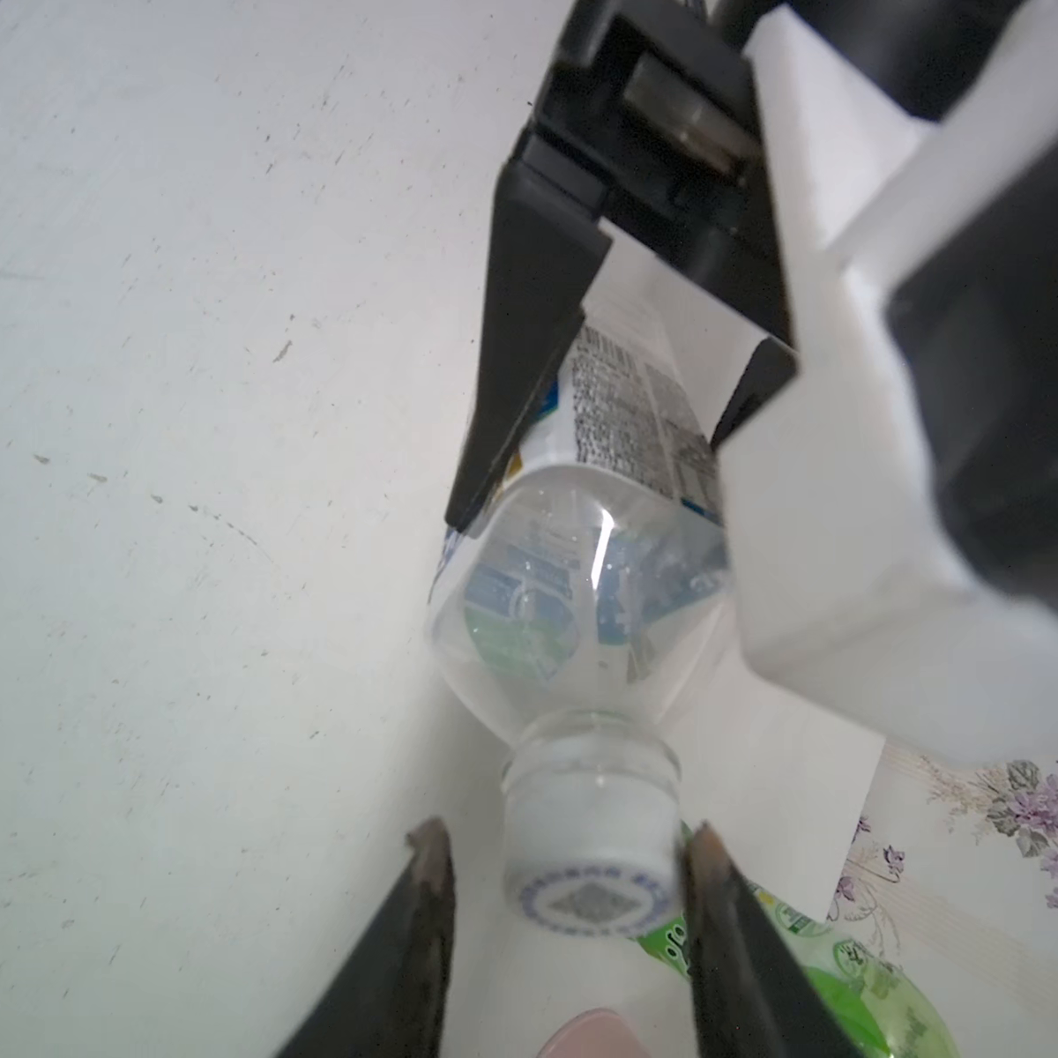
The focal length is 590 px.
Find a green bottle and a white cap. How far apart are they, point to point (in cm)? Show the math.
Green bottle: at (890, 1023), depth ≈ 23.6 cm
White cap: at (579, 901), depth ≈ 9.2 cm
Difference in the image plane ≈ 18.3 cm
Depth difference = 23.6 − 9.2 = 14.4 cm
Distance = √(difference in the image plane² + depth difference²) = √(18.3² + 14.4²) = 23.3 cm
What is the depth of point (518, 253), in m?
0.104
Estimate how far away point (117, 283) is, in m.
0.211
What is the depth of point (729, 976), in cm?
6.9
